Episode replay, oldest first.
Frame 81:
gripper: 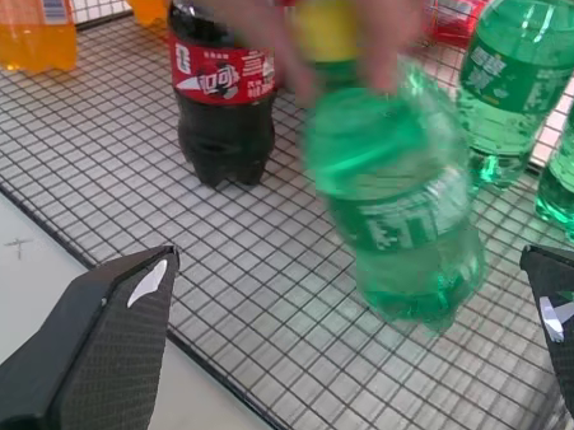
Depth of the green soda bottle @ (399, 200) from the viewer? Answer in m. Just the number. 0.177
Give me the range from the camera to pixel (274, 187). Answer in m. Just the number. 0.337
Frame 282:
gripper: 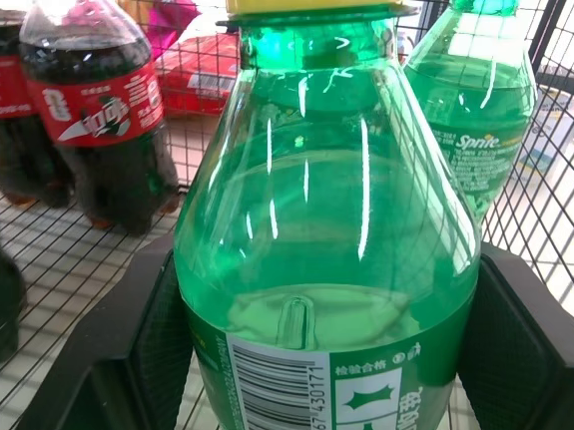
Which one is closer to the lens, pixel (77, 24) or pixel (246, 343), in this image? pixel (246, 343)
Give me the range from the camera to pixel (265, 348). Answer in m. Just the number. 0.060
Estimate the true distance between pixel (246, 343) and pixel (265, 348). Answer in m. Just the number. 0.003
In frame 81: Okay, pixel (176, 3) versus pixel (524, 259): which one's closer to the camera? pixel (524, 259)
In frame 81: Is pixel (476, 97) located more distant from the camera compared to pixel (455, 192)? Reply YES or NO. YES.
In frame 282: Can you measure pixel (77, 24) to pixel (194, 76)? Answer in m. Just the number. 0.208
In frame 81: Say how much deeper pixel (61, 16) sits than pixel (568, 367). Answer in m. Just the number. 0.316
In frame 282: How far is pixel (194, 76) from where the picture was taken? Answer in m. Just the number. 0.394
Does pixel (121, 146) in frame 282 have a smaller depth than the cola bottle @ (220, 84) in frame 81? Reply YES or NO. YES.
